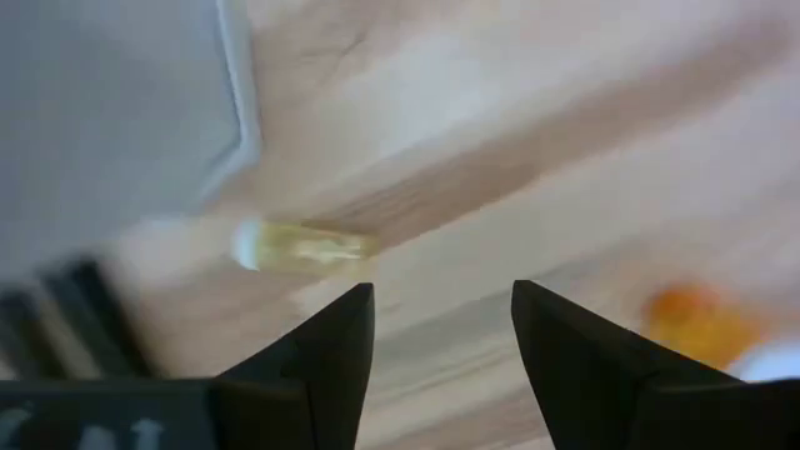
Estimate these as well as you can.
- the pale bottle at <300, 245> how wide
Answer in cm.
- 2.8 cm wide.
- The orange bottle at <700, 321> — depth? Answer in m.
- It's roughly 0.208 m from the lens.
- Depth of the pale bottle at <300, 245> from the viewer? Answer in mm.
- Approximately 225 mm.
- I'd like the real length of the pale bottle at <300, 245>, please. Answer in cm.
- Approximately 7.9 cm.
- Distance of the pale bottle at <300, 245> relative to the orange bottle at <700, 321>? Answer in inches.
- Roughly 8.5 in.
